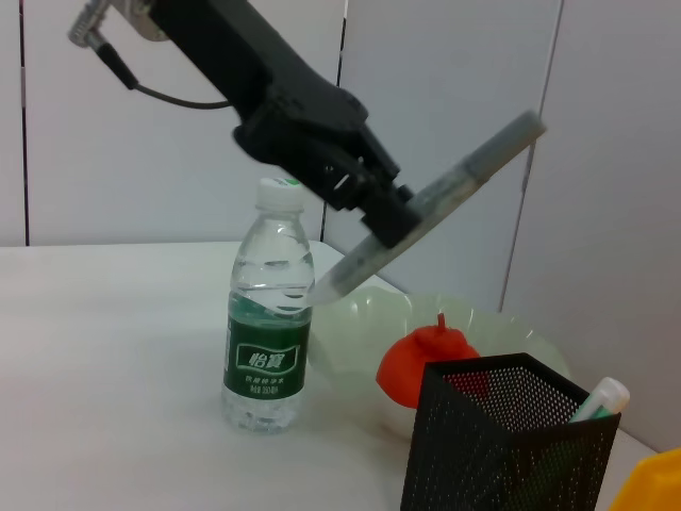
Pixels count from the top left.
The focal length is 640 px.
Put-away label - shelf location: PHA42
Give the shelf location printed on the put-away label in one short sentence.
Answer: The shelf location is PHA42.
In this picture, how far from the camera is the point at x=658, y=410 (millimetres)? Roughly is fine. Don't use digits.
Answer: Five hundred two millimetres
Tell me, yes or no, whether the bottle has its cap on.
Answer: Yes, it's capped.
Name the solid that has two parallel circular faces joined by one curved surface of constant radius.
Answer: A cylinder
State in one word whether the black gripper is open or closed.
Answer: Closed
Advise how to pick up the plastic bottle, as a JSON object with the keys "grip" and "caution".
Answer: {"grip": "hold it around the middle of its body and keep it upright", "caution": "squeeze gently, as the thin plastic can dent"}
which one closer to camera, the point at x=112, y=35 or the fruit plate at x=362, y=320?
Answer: The fruit plate at x=362, y=320
